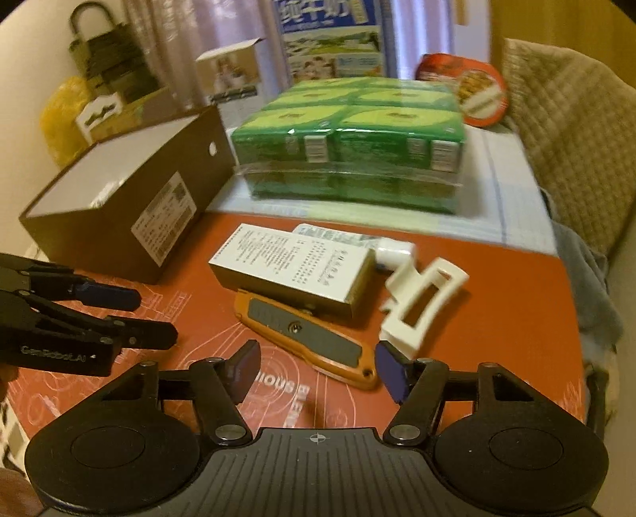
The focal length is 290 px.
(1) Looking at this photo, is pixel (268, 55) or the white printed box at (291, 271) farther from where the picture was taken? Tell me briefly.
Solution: Pixel (268, 55), by depth.
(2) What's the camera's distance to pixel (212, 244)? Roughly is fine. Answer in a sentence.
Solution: The depth is 34 centimeters.
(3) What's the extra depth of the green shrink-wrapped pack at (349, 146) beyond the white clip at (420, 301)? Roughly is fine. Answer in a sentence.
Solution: Depth difference is 6 centimeters.
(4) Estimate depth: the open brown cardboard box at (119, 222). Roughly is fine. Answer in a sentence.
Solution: The camera is 25 centimeters from the open brown cardboard box at (119, 222).
